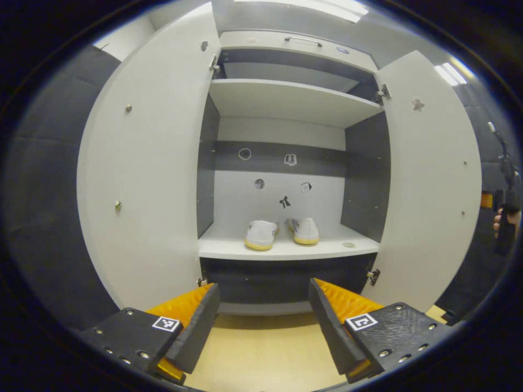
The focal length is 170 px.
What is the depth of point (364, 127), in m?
0.480
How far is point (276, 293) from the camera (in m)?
0.528
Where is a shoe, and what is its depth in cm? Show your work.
Location: (261, 229)
Endpoints: (248, 231), (273, 239)
Size in pixels = sqrt((273 - 248)^2 + (239 - 231)^2) = 26 px
Physical size ≈ 6.6 cm
Distance = focal length * physical size / size in pixels = 170 * 6.6 / 26 = 43.2 cm
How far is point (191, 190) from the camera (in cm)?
34.5
